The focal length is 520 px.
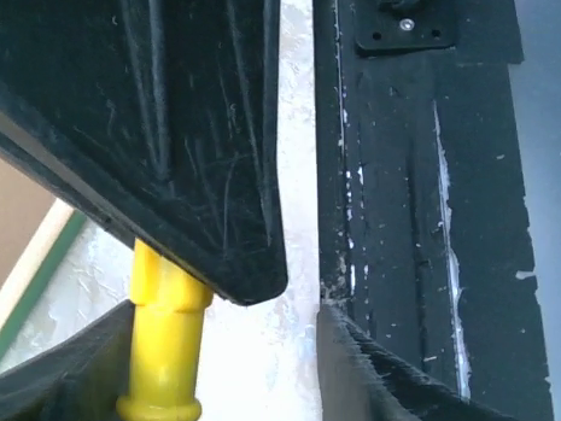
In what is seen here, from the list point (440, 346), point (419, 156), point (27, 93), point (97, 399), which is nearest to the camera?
point (27, 93)

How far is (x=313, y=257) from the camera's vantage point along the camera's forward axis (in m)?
0.327

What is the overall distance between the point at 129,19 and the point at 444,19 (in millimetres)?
329

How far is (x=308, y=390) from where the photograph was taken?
30.2 centimetres

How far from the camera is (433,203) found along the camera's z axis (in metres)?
0.333

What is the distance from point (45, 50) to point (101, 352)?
0.058 meters

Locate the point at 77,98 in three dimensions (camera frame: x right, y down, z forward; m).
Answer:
(-0.032, -0.018, 0.081)

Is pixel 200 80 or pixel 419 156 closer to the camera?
pixel 200 80

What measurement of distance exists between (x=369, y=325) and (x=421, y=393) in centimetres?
23.4

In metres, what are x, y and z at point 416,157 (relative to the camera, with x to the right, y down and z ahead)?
(0.088, -0.034, 0.343)

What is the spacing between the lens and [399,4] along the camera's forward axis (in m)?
0.367

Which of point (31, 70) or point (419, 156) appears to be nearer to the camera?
point (31, 70)

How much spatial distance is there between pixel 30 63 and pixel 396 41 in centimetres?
32.4

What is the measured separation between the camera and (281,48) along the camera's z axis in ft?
1.224

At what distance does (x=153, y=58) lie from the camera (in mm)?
88

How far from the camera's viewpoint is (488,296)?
0.313 meters

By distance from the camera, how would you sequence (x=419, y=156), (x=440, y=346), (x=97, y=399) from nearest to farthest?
(x=97, y=399) < (x=440, y=346) < (x=419, y=156)

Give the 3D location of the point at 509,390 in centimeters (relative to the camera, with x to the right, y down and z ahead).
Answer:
(13.1, 10.3, 29.6)

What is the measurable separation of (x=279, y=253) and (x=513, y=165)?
0.906 ft

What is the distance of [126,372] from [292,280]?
0.692ft

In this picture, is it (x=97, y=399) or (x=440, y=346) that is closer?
(x=97, y=399)

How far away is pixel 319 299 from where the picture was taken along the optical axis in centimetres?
31.9

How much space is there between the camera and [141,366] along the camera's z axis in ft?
0.346
